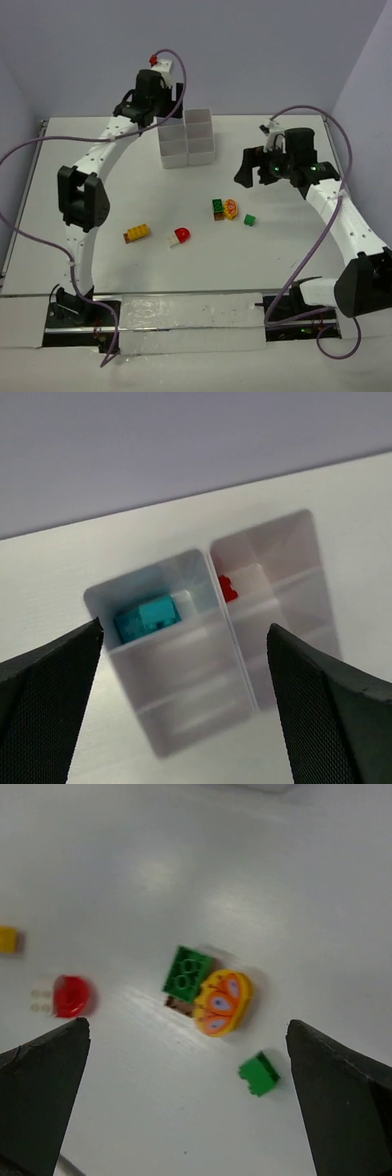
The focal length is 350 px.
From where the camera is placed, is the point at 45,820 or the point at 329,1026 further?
the point at 45,820

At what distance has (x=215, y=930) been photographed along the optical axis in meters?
0.346

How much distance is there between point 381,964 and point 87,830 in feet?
1.124

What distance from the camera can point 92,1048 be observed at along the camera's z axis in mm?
392

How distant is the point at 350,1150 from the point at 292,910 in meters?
0.264

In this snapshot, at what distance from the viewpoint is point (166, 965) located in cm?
36.3

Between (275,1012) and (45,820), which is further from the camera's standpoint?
(45,820)

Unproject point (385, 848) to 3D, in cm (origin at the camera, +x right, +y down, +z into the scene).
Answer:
(16.3, -11.3, 29.5)

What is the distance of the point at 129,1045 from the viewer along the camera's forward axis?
37.6cm

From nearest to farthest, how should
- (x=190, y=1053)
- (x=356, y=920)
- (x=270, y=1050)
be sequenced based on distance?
(x=356, y=920) → (x=270, y=1050) → (x=190, y=1053)

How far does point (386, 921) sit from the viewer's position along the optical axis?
0.964 ft

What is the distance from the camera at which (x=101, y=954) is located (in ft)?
1.281

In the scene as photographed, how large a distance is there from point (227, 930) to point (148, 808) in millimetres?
163

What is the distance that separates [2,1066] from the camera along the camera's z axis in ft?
0.302

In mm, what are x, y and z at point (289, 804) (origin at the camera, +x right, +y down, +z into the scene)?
(88, -165, 324)

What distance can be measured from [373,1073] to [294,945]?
0.244m

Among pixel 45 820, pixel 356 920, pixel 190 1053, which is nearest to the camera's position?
pixel 356 920

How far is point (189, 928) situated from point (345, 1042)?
0.184 m

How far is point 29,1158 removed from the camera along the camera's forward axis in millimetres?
98

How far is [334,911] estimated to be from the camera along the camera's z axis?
1.011 feet

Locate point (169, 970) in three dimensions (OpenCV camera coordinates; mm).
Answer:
(-25, -9, 326)

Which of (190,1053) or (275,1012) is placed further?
(190,1053)
